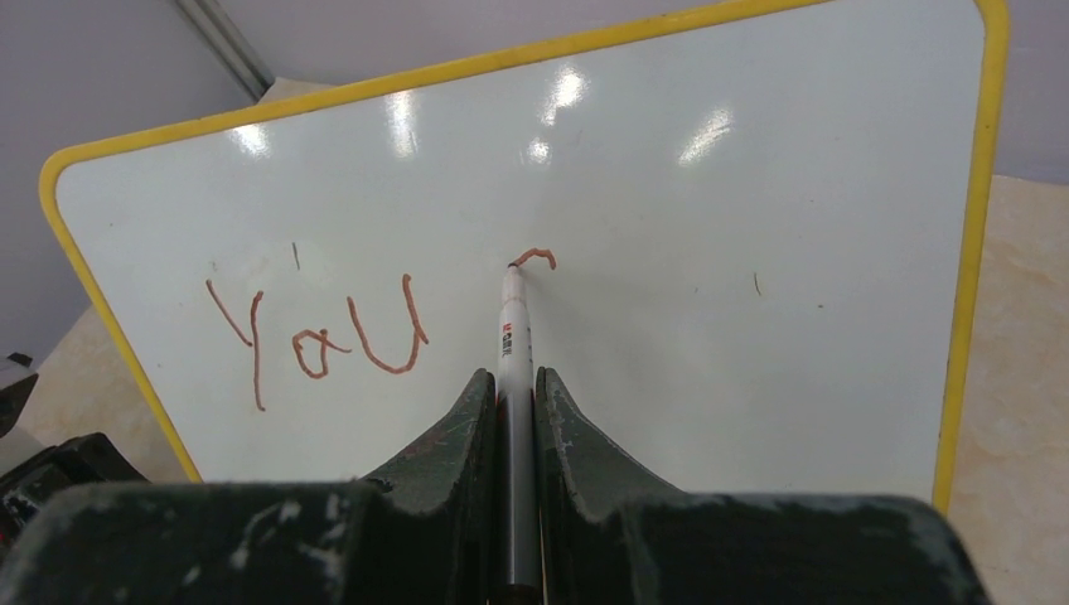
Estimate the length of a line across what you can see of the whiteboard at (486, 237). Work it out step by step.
Real size ≈ 35.0 cm
Edge pixels: (54, 226), (977, 250)
Apparent size = √((977 − 54)² + (250 − 226)²) = 923 px
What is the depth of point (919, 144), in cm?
16.8
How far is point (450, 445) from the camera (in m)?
0.091
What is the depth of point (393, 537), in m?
0.043
